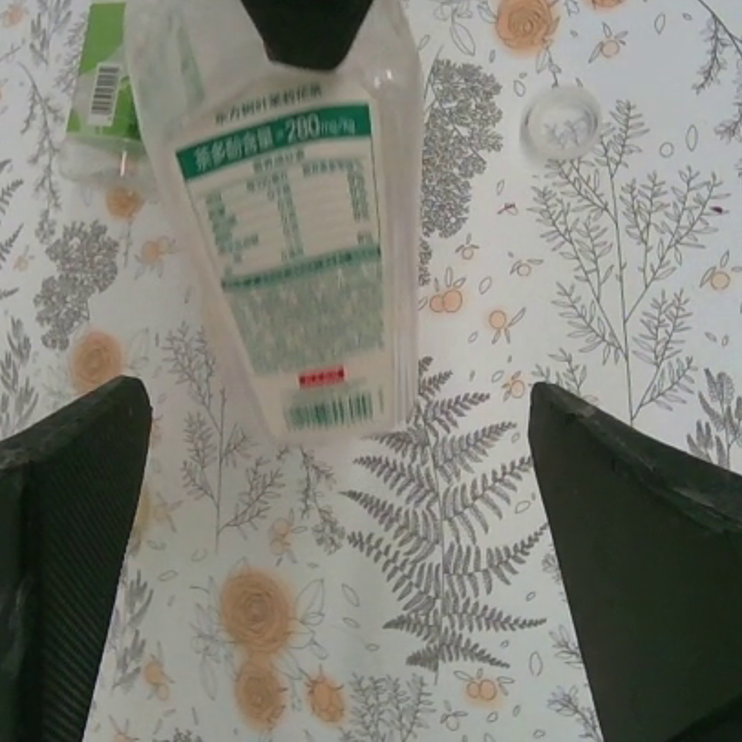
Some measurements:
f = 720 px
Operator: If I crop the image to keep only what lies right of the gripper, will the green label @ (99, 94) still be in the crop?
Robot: no
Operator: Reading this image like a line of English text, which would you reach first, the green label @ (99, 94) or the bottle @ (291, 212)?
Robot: the green label
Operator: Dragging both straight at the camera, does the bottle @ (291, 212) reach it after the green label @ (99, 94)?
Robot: no
